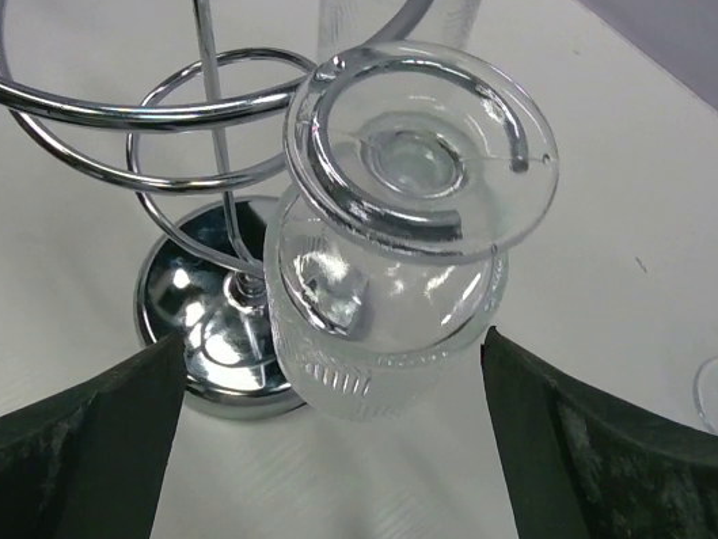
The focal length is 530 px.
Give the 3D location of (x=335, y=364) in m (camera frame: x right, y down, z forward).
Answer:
(-0.006, 0.026, 0.146)

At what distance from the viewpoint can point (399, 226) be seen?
102 mm

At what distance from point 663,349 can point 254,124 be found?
0.332m

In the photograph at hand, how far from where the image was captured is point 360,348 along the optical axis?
136 mm

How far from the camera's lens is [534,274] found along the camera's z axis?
371 mm

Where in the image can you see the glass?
(391, 223)

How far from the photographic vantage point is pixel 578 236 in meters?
0.392

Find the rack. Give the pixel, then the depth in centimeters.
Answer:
(208, 312), 31.3 centimeters

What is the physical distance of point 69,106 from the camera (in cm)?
11.2

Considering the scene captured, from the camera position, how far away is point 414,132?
115mm

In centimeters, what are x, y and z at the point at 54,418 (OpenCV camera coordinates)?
(-5.3, 2.6, 9.0)

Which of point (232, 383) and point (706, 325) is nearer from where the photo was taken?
point (232, 383)

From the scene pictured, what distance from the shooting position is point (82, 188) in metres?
0.365

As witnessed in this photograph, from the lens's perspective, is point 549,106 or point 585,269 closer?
point 585,269

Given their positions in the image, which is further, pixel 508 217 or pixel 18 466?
pixel 508 217

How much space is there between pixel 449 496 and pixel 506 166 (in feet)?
0.778

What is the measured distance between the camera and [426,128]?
11.5 centimetres

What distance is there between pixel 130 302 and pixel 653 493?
0.319m
